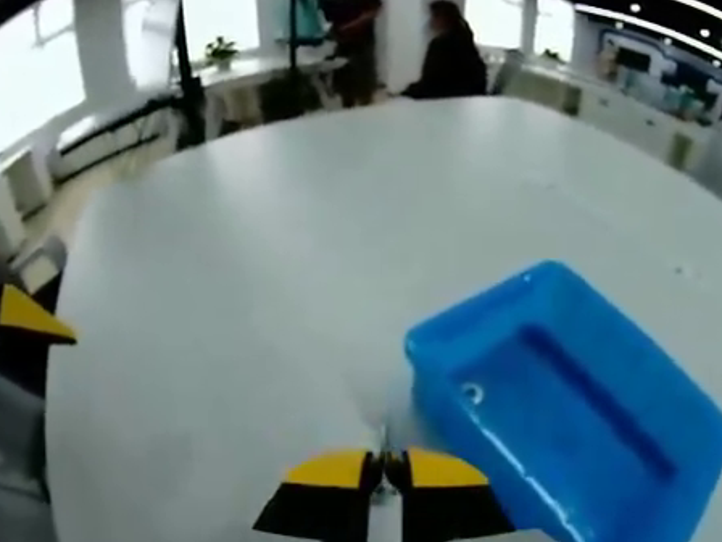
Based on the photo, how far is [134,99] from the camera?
0.486 m

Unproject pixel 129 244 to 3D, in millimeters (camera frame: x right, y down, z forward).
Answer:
(-264, -32, 324)

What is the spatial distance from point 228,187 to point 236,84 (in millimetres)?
1621

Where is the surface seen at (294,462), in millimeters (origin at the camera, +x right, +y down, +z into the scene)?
(-37, 100, 158)

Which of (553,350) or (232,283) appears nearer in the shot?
(553,350)

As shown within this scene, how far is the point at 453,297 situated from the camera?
9.72 inches

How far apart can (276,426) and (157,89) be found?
2.112 feet

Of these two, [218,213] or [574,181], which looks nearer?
[218,213]

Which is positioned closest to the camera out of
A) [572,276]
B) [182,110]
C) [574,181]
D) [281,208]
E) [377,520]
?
[377,520]

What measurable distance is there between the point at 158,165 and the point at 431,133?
1.608 feet

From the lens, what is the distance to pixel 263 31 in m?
2.920

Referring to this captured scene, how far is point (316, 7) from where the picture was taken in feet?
4.295

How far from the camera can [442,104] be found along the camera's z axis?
73.3 cm

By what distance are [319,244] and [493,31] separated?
497.9 centimetres

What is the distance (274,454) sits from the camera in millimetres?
161

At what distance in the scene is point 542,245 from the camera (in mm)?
295

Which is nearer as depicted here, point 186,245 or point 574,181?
point 186,245

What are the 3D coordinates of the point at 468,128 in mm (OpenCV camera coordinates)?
(198, -270, 580)

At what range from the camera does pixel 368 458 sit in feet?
0.300

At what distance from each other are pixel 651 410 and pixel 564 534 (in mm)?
109

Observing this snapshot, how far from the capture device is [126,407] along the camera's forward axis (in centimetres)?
17.6

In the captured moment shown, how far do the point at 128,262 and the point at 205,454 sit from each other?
23.8cm

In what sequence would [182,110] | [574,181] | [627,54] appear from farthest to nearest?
[627,54] > [182,110] > [574,181]
